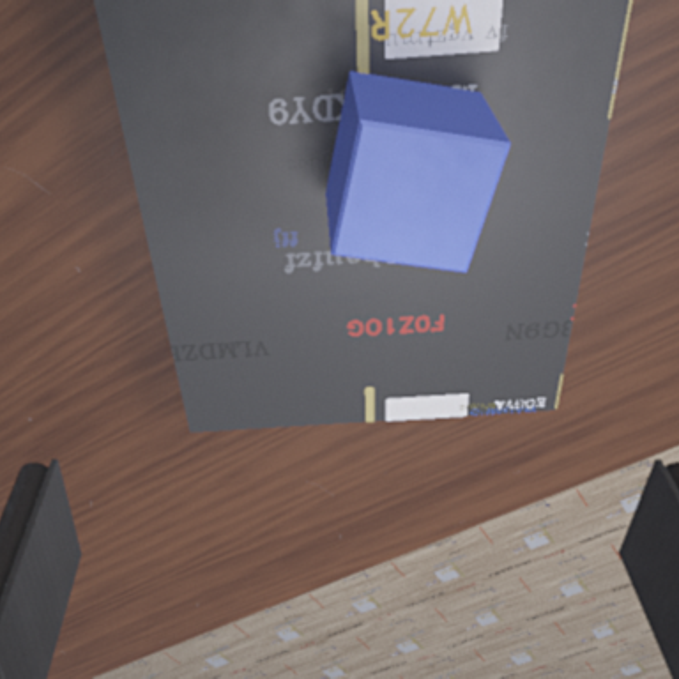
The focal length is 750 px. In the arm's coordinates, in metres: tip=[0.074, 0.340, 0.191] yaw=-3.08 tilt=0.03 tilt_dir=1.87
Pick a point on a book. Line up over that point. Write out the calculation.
Book: pixel (262, 179)
Going straight down, the gripper lands at: (327, 202)
Error right in the picture: about -0.018 m
Error up in the picture: about 0.007 m
Picture right, in the arm's axes = (cos(yaw), sin(yaw)) = (cos(-3.08), sin(-3.08)) = (-0.998, -0.062)
Picture up, in the arm's axes = (-sin(yaw), cos(yaw)) = (0.062, -0.998)
Move = error right * picture right + error up * picture up = -0.018 * (-0.998, -0.062) + 0.007 * (0.062, -0.998) = (0.018, -0.006) m
Target = tip + move = (0.074, 0.340) + (0.018, -0.006) = (0.092, 0.334) m
Length of the move = sqrt(0.018^2 + (-0.006)^2) = 0.019 m
Lined up already (within 0.02 m)? 0.019 < 0.02, so yes
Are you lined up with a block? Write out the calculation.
Block: pixel (412, 172)
Going straight down, the gripper lands at: (327, 202)
Error right in the picture: about 0.017 m
Error up in the picture: about 0.025 m
Picture right, in the arm's axes = (cos(yaw), sin(yaw)) = (cos(-3.08), sin(-3.08)) = (-0.998, -0.062)
Picture up, in the arm's axes = (-sin(yaw), cos(yaw)) = (0.062, -0.998)
Move = error right * picture right + error up * picture up = 0.017 * (-0.998, -0.062) + 0.025 * (0.062, -0.998) = (-0.015, -0.026) m
Target = tip + move = (0.074, 0.340) + (-0.015, -0.026) = (0.059, 0.314) m
Length of the move = sqrt((-0.015)^2 + (-0.026)^2) = 0.030 m
Lined up (within 0.02 m)? 0.030 >= 0.02, so no
